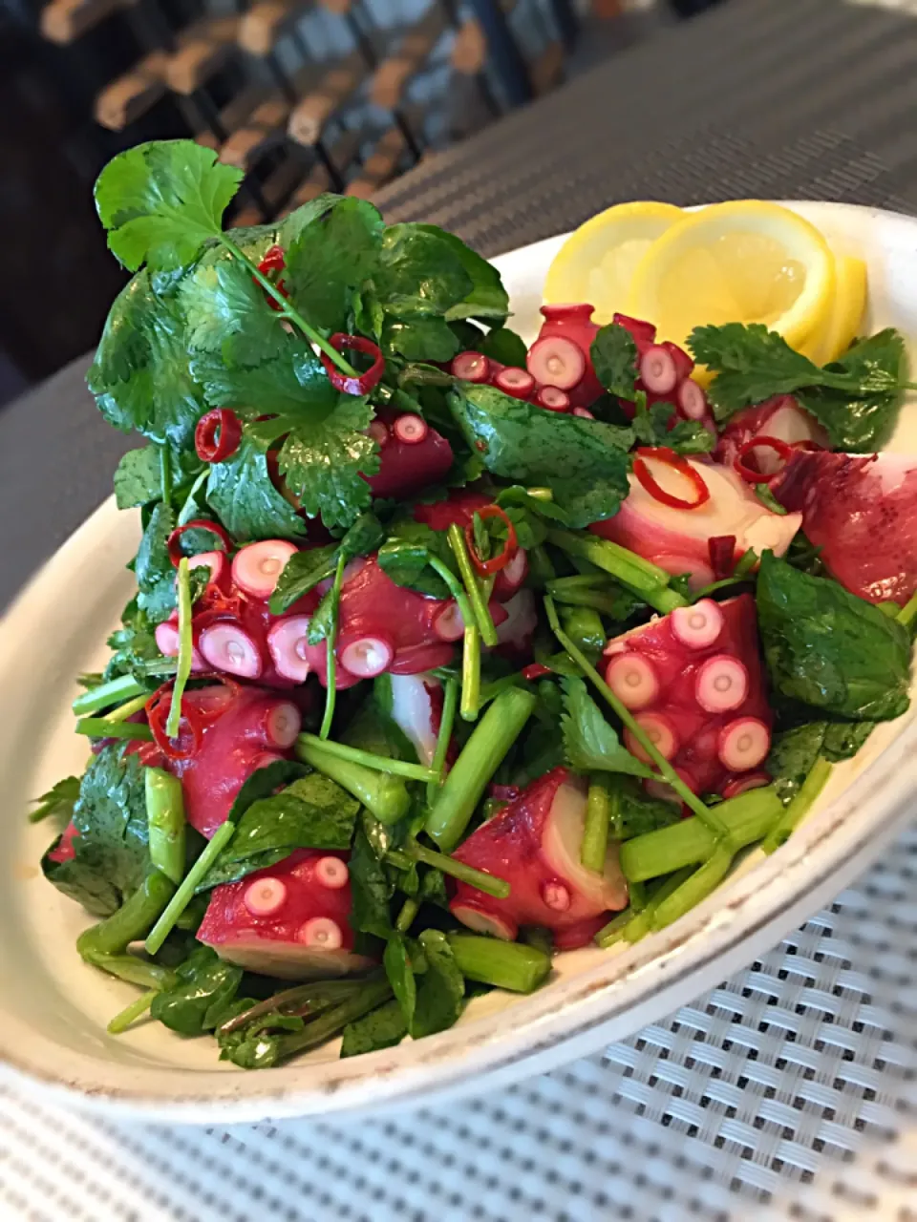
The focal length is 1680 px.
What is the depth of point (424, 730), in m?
0.365
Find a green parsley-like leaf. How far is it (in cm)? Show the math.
Position in the image: (164, 201)
Opposite edges: (109, 236), (227, 165)
Span in the image = √((227 - 109)² + (236 - 165)²) = 138 px
Actual span ≈ 3.0 cm
Depth = focal length × actual span / span in the image = 1680 × 3.0 / 138 = 36.5 cm
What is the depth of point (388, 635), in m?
0.352
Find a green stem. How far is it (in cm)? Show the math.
Position in the image: (632, 725)
Opposite edges: (544, 600), (720, 834)
Span in the image = √((720 - 544)² + (834 - 600)²) = 293 px
Actual span ≈ 6.0 cm
Depth = focal length × actual span / span in the image = 1680 × 6.0 / 293 = 34.4 cm
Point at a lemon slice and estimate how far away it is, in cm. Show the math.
Position in the image: (737, 273)
Opposite edges: (632, 280), (833, 267)
Span in the image = √((833 - 632)² + (280 - 267)²) = 201 px
Actual span ≈ 5.1 cm
Depth = focal length × actual span / span in the image = 1680 × 5.1 / 201 = 42.6 cm
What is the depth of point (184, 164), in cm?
36.0
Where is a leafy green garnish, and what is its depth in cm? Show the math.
Position in the image: (546, 450)
Opposite edges: (449, 398), (625, 494)
Span in the image = √((625 - 449)² + (494 - 398)²) = 200 px
Actual span ≈ 4.2 cm
Depth = focal length × actual span / span in the image = 1680 × 4.2 / 200 = 35.3 cm
